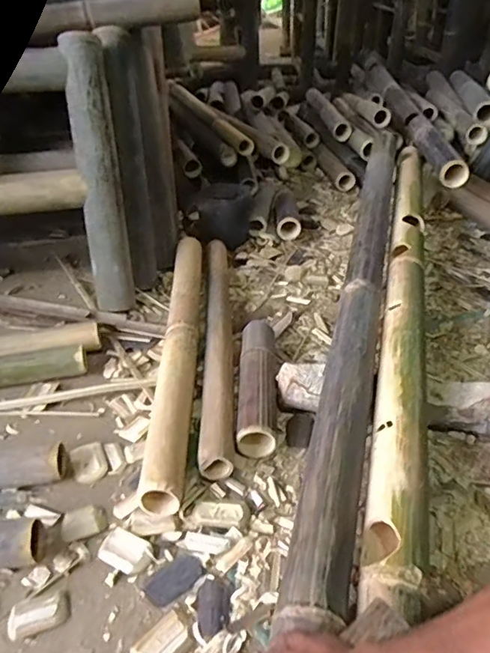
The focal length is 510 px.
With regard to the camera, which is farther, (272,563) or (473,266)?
(473,266)

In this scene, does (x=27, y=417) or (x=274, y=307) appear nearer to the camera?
(x=27, y=417)

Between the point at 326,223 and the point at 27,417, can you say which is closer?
the point at 27,417

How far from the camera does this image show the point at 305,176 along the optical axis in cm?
157.5

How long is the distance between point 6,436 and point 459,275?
920mm

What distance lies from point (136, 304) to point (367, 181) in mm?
550

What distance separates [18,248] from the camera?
1.225 m

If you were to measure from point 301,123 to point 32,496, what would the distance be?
4.850 ft

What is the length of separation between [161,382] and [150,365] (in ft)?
0.476

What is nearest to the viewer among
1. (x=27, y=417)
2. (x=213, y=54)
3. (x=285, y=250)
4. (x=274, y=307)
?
(x=27, y=417)

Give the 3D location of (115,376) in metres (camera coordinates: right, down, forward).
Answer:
(-0.216, 0.083, 0.848)

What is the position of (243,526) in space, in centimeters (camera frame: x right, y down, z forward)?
(-0.2, 24.0, 61.1)

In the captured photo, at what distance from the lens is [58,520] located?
636 mm

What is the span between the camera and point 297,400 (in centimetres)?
73.2

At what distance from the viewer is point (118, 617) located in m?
0.539

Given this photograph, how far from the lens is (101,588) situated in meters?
0.566

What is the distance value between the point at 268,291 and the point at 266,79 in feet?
6.443

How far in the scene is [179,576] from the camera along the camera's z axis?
57.3cm

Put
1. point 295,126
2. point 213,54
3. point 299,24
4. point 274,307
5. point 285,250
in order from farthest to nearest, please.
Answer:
1. point 299,24
2. point 213,54
3. point 295,126
4. point 285,250
5. point 274,307

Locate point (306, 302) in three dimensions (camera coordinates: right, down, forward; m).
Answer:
(0.124, -0.049, 1.020)

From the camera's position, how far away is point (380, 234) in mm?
945

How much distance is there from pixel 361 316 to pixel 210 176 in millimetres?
933

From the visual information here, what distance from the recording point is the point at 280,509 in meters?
0.634
